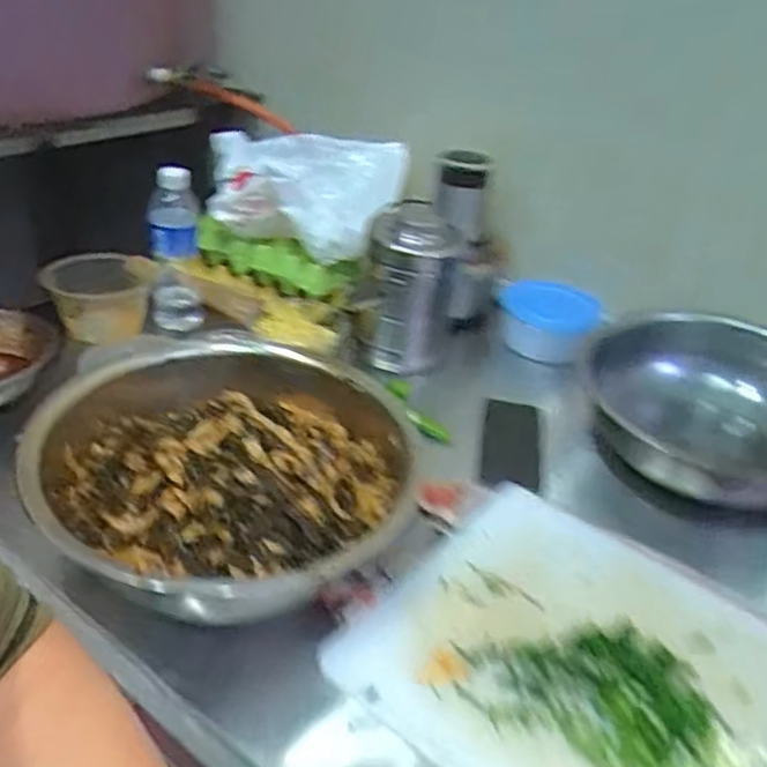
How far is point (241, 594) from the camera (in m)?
0.69
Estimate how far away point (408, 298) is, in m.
0.96
